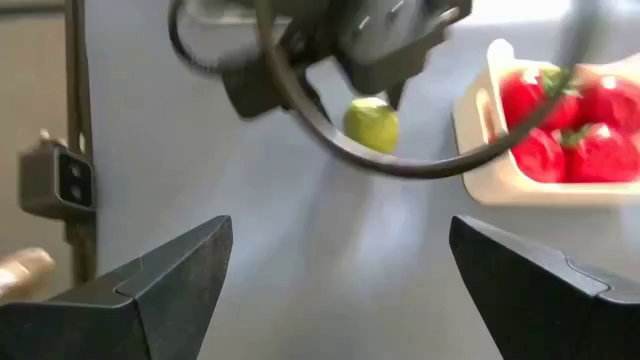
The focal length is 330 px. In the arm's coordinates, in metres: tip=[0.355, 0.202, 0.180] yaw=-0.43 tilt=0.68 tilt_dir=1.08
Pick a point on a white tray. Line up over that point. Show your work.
White tray: pixel (498, 185)
Spot straight below the gripper: (321, 268)
Error right in the image ≈ 0.150 m
Error up in the image ≈ 0.067 m
Image right, in the arm's axes = (cos(yaw), sin(yaw)) = (cos(-0.43), sin(-0.43)) = (0.909, -0.417)
Image up, in the arm's axes = (-sin(yaw), cos(yaw)) = (0.417, 0.909)
Move = error right × image right + error up × image up = 0.150 × (0.909, -0.417) + 0.067 × (0.417, 0.909) = (0.164, -0.002) m
Target = tip + move = (0.355, 0.202) + (0.164, -0.002) = (0.519, 0.200) m
Length of the move = √(0.164² + (-0.002)²) = 0.164 m
Lined up to begin with (within 0.02 m)? 0.164 ≥ 0.02, so no
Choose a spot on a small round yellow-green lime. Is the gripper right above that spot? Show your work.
Small round yellow-green lime: pixel (370, 116)
Spot straight below the gripper: (321, 268)
Error right in the image ≈ 0.042 m
Error up in the image ≈ 0.130 m
Image right, in the arm's axes = (cos(yaw), sin(yaw)) = (cos(-0.43), sin(-0.43)) = (0.909, -0.417)
Image up, in the arm's axes = (-sin(yaw), cos(yaw)) = (0.417, 0.909)
Move = error right × image right + error up × image up = 0.042 × (0.909, -0.417) + 0.130 × (0.417, 0.909) = (0.092, 0.101) m
Target = tip + move = (0.355, 0.202) + (0.092, 0.101) = (0.447, 0.303) m
Length of the move = √(0.092² + 0.101²) = 0.137 m
Lined up (within 0.02 m)? 0.137 ≥ 0.02, so no
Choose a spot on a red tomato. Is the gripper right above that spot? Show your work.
Red tomato: pixel (538, 154)
Spot straight below the gripper: (321, 268)
Error right in the image ≈ 0.178 m
Error up in the image ≈ 0.088 m
Image right, in the arm's axes = (cos(yaw), sin(yaw)) = (cos(-0.43), sin(-0.43)) = (0.909, -0.417)
Image up, in the arm's axes = (-sin(yaw), cos(yaw)) = (0.417, 0.909)
Move = error right × image right + error up × image up = 0.178 × (0.909, -0.417) + 0.088 × (0.417, 0.909) = (0.198, 0.006) m
Target = tip + move = (0.355, 0.202) + (0.198, 0.006) = (0.553, 0.208) m
Length of the move = √(0.198² + 0.006²) = 0.198 m
Lined up (within 0.02 m)? 0.198 ≥ 0.02, so no
